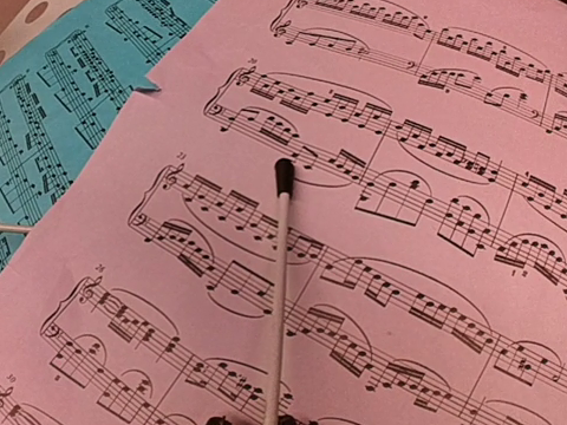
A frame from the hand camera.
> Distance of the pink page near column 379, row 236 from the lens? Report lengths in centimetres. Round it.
About 11 centimetres from the camera.
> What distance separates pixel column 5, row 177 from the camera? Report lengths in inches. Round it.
Maybe 6 inches.
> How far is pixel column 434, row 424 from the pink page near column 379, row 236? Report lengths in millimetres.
I'd say 53 millimetres.
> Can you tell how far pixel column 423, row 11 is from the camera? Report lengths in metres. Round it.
I'd estimate 0.14 metres.
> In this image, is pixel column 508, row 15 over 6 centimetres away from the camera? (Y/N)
Y
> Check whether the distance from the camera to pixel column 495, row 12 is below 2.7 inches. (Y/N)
N
